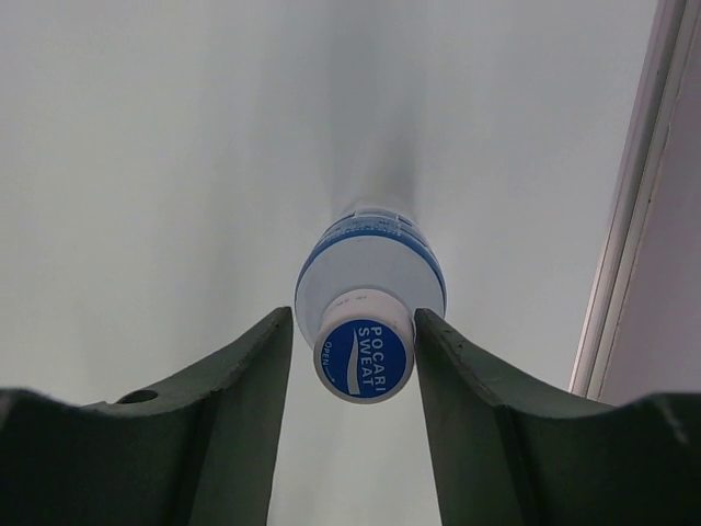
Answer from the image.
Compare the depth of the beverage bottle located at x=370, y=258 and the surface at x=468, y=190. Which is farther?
The surface at x=468, y=190 sits farther back.
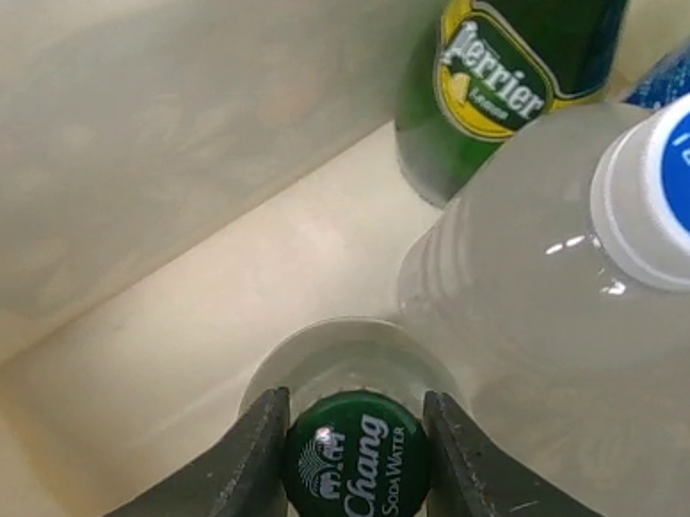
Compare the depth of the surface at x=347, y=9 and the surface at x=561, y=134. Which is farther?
The surface at x=347, y=9 sits farther back.
